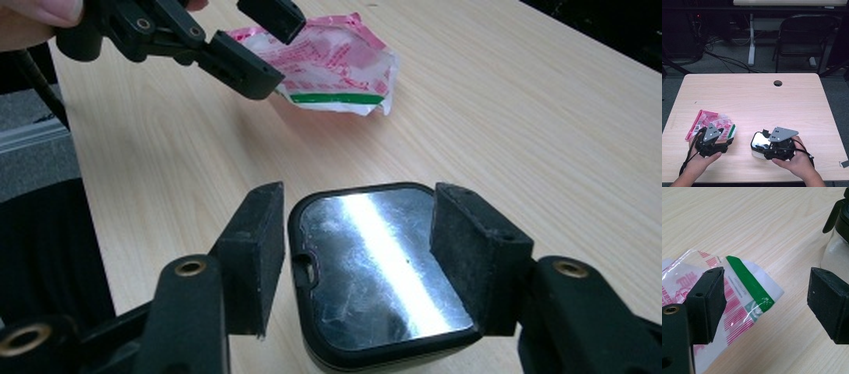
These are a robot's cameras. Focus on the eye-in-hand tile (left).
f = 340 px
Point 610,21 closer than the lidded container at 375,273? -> no
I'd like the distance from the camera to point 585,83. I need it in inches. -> The camera is 15.0 inches from point 585,83.
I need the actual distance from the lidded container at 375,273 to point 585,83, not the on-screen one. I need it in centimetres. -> Best guess: 39.5 centimetres.
